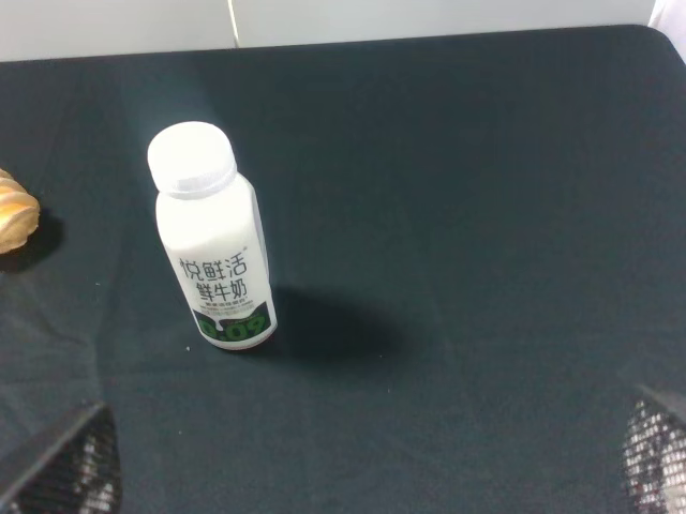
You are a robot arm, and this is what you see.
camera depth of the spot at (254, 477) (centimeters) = 37.0
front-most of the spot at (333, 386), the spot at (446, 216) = spot at (333, 386)
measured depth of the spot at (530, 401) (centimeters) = 39.8
